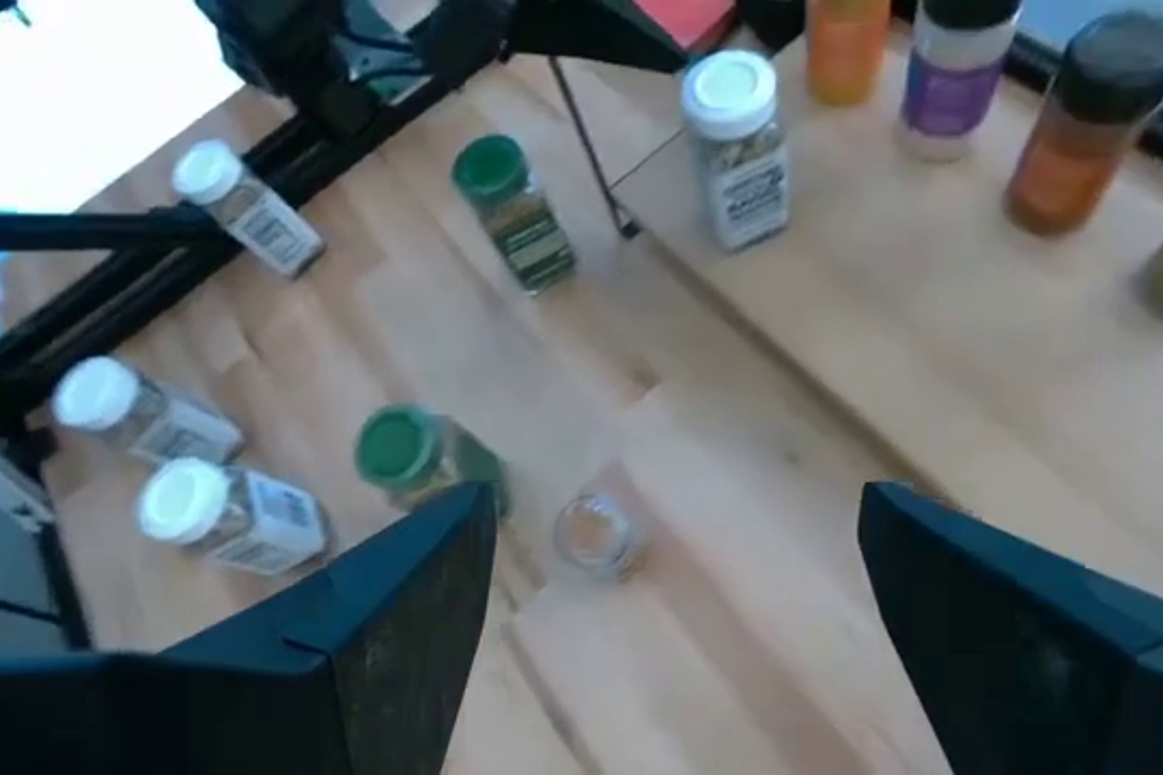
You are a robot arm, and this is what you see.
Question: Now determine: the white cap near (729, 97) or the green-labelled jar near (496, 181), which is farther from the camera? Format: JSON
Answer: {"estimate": "green-labelled jar"}

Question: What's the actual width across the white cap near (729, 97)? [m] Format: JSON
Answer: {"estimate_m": 0.044}

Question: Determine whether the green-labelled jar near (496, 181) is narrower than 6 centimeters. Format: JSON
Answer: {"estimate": true}

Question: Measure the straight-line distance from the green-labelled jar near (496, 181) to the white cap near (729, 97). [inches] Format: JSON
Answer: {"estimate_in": 5.7}

